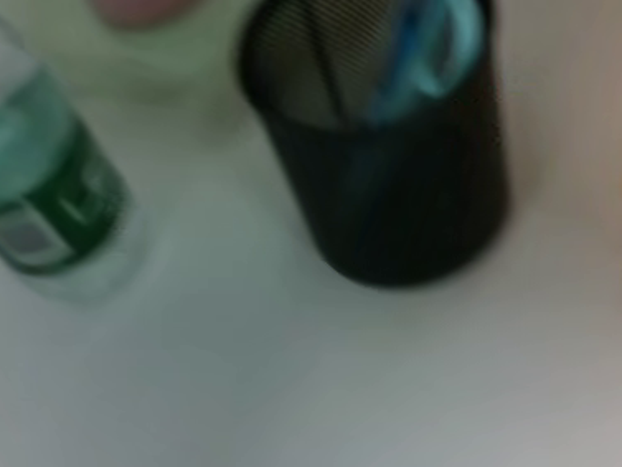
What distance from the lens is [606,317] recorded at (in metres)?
0.36

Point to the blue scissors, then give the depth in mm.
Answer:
(431, 27), 324 mm

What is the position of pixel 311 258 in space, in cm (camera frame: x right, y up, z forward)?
(0.0, -1.0, 39.7)

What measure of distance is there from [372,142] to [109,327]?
15.4 cm

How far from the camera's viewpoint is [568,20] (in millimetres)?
430

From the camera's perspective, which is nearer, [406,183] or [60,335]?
[406,183]

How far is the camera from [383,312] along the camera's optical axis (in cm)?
37.7

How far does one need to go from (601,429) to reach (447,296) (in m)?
0.07

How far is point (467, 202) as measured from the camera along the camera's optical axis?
354mm

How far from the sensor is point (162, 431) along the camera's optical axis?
1.216 ft

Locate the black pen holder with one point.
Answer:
(381,119)

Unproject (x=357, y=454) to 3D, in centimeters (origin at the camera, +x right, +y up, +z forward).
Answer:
(1.6, -7.7, 35.0)

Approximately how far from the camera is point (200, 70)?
45.0cm

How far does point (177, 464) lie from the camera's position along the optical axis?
36.3 cm

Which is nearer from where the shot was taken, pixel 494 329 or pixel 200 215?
pixel 494 329

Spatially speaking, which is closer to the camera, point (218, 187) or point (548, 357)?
point (548, 357)

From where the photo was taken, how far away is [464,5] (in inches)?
12.33

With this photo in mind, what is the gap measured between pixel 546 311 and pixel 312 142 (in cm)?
11.4

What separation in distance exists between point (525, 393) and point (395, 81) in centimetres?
11.5
